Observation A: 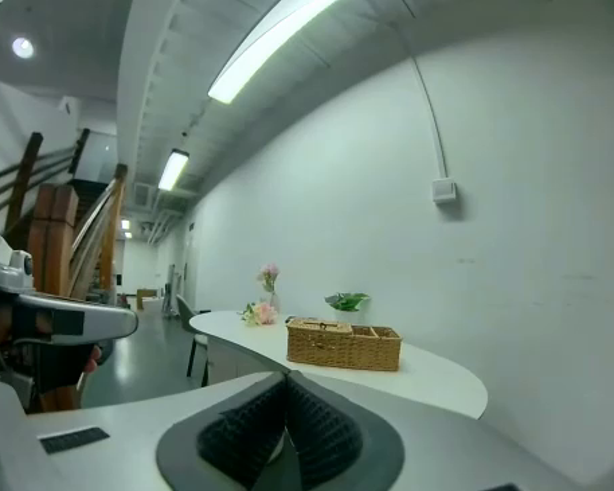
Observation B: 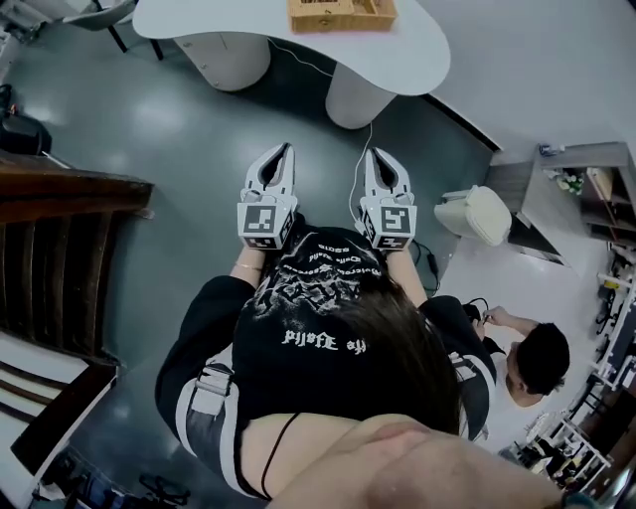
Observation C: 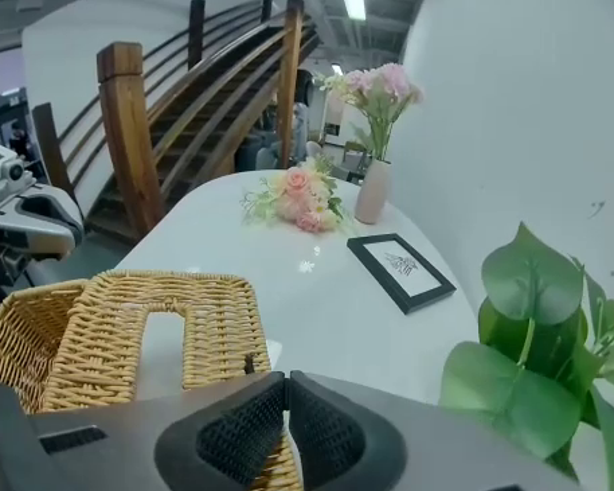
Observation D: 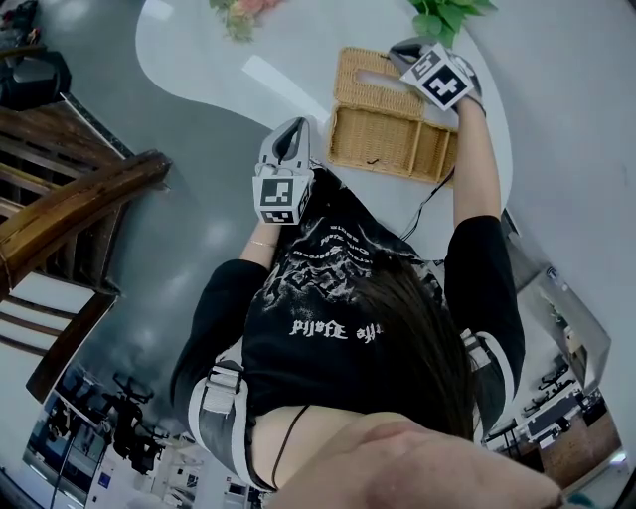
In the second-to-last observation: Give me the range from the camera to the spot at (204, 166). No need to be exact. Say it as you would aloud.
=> One hundred forty-nine centimetres
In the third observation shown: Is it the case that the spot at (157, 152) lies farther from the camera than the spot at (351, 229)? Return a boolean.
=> True
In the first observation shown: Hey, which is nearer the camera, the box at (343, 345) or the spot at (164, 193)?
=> The box at (343, 345)
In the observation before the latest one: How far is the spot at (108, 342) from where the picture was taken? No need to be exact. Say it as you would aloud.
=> Nine centimetres
